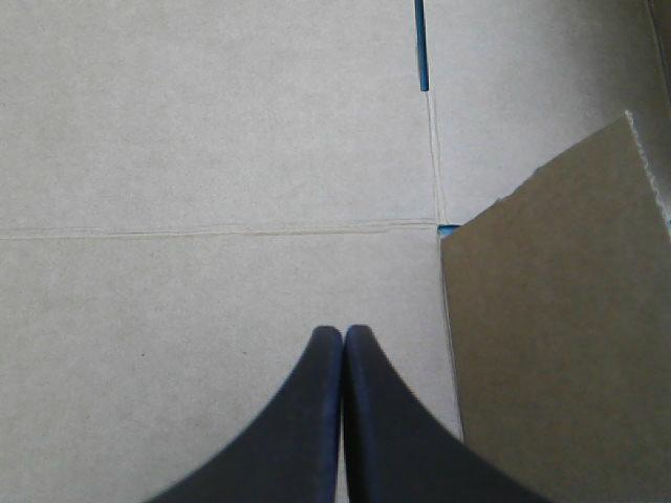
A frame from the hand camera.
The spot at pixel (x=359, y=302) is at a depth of 20 centimeters.
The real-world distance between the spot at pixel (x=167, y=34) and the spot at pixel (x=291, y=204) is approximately 10 centimeters.
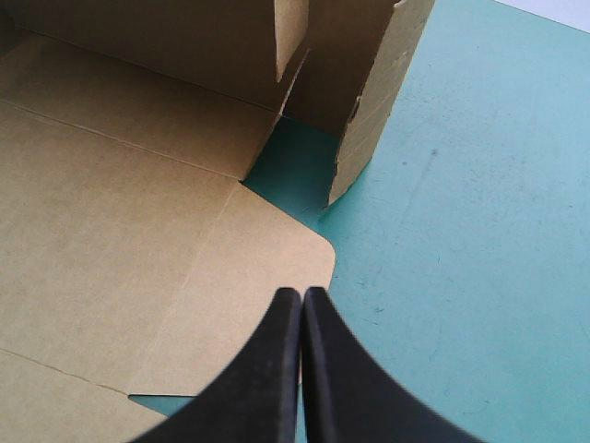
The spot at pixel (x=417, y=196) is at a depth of 41 centimeters.
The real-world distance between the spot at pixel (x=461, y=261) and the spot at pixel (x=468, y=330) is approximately 6 centimeters.
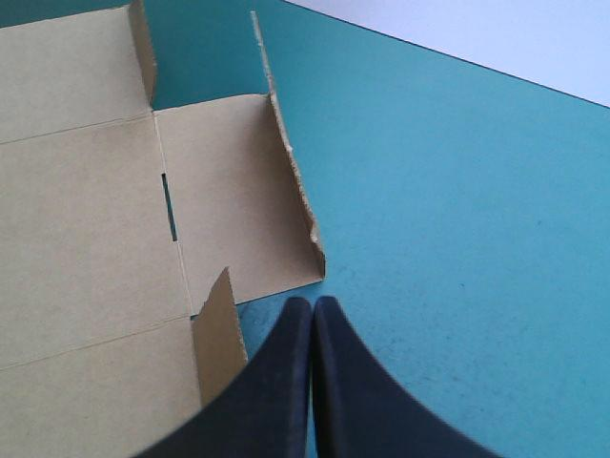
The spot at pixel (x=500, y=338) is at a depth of 36 centimeters.
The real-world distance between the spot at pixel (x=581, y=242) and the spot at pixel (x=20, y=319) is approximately 44 centimeters.
